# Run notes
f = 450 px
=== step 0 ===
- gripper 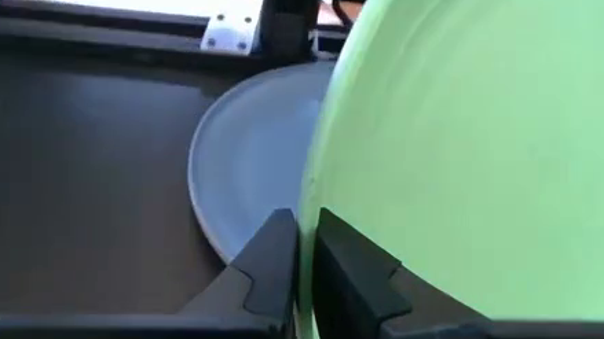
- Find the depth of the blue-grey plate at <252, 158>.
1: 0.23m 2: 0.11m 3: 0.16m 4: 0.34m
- 4
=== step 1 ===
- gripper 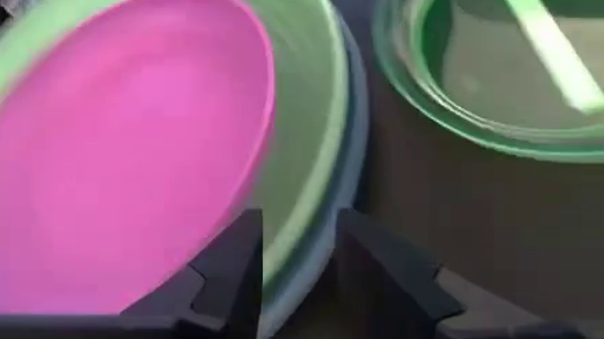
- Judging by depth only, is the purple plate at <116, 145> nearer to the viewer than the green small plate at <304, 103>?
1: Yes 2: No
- 2
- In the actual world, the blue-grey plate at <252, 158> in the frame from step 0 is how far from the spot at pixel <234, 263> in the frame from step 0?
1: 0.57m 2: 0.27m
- 2
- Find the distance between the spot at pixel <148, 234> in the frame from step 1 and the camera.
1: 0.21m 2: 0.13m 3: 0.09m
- 1
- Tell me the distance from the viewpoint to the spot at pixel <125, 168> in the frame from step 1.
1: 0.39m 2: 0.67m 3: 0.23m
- 3
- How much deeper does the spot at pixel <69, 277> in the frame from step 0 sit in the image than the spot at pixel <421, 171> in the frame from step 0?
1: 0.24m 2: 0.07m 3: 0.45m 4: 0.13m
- 4
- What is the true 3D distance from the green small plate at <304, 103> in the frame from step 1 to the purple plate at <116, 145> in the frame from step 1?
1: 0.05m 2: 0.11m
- 2
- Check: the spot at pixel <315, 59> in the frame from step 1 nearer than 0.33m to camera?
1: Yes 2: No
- 1
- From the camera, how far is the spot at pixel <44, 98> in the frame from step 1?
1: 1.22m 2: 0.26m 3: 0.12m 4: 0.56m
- 2
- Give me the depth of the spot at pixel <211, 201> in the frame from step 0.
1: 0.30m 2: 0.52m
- 1
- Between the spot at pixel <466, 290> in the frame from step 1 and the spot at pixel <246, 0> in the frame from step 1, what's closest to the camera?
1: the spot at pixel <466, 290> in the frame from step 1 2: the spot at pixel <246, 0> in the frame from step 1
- 1
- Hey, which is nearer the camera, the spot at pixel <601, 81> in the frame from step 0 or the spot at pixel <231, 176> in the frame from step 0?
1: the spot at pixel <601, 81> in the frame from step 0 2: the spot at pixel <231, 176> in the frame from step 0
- 1
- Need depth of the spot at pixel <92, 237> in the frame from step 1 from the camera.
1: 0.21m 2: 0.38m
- 1
